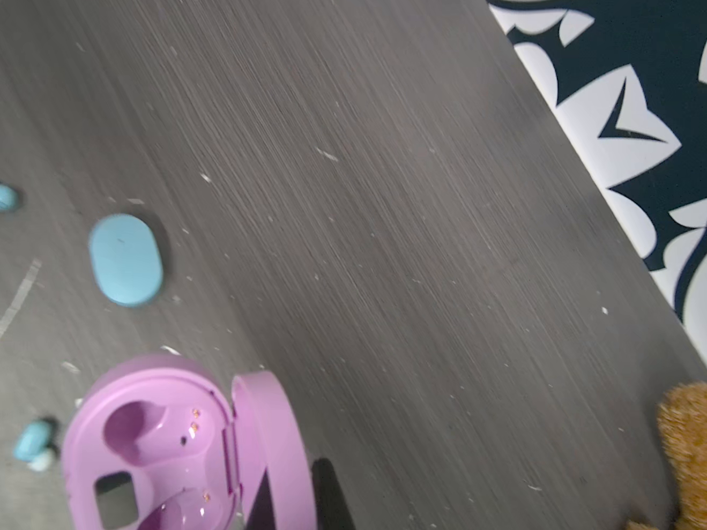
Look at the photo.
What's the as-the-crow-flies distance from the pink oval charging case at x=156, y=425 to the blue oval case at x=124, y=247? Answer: About 6.5 in
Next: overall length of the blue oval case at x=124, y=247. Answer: About 2.3 in
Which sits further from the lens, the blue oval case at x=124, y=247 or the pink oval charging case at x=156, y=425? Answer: The blue oval case
